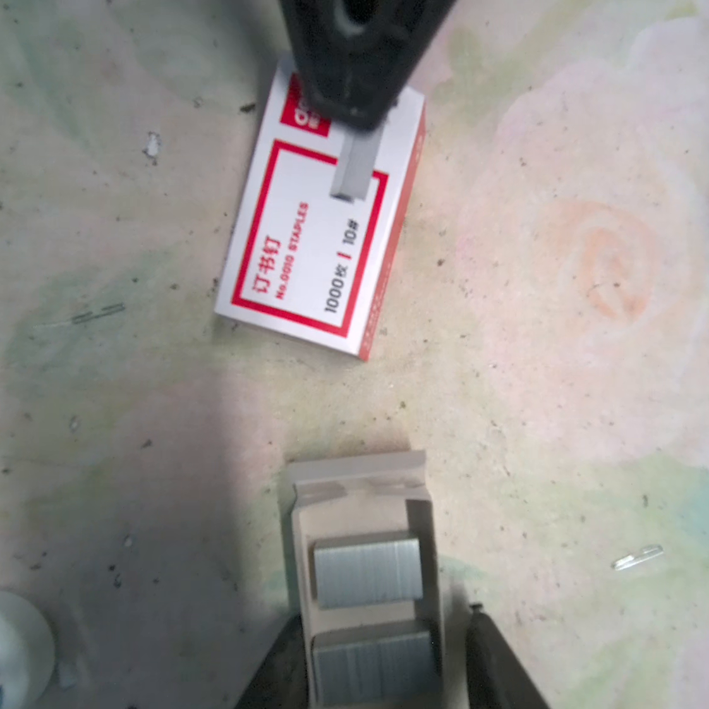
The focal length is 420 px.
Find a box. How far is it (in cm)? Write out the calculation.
Pixel: (312, 244)
Edge pixels: (245, 187), (400, 227)
Span in the image = sqrt((400 - 245)^2 + (227 - 187)^2) = 160 px
Physical span: about 3.2 cm
Depth = focal length * physical span / span in the image = 420 * 3.2 / 160 = 8.4 cm
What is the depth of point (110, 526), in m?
0.097
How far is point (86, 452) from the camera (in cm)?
9.7
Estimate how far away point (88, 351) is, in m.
0.097
